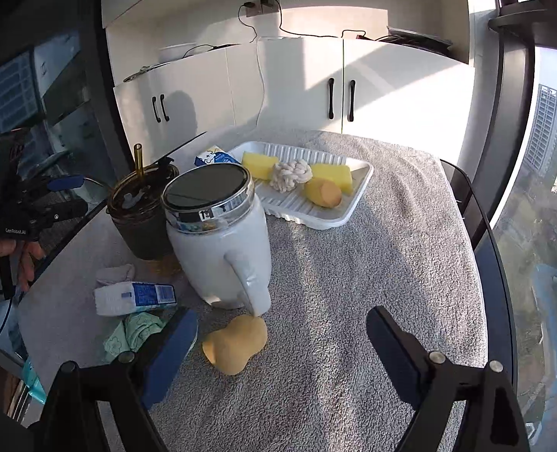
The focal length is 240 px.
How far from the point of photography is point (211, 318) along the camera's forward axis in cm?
21.5

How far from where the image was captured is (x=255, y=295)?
0.162 meters

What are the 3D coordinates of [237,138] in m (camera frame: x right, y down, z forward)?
(-0.112, -0.242, 0.610)

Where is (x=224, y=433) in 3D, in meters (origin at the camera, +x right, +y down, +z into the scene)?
(-0.044, 0.163, 0.129)

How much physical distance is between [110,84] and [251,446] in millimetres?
1496

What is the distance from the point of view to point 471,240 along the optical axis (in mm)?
279

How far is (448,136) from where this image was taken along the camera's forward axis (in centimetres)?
52.4

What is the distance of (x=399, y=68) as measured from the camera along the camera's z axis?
1.563 feet

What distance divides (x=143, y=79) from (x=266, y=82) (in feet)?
2.037

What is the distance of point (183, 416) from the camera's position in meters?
0.138

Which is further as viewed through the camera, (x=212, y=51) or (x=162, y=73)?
(x=162, y=73)

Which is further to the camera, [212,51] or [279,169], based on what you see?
[212,51]

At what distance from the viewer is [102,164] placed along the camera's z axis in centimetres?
116.5

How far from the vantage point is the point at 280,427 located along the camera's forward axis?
133 mm

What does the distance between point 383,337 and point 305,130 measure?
2.063ft

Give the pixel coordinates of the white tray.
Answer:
(328,216)

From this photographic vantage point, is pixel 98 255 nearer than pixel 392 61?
Yes

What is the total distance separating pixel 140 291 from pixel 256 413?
0.453 feet
